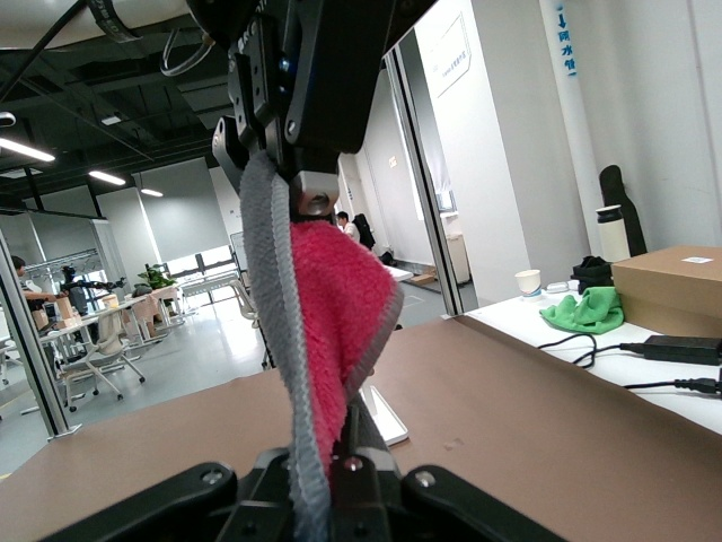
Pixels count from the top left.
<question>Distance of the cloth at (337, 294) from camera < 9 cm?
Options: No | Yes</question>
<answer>No</answer>
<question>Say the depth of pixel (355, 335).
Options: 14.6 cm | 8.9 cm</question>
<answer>14.6 cm</answer>
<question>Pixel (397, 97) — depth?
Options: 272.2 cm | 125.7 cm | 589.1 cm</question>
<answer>125.7 cm</answer>
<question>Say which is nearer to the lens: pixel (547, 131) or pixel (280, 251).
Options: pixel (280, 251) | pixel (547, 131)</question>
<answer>pixel (280, 251)</answer>
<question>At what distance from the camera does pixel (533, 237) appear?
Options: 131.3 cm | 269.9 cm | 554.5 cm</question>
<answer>269.9 cm</answer>
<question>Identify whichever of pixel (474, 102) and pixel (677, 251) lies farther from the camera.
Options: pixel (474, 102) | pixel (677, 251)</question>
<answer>pixel (474, 102)</answer>
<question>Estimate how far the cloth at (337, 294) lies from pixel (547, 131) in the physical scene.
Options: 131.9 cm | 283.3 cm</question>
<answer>283.3 cm</answer>
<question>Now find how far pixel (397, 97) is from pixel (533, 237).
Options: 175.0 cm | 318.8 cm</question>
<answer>175.0 cm</answer>
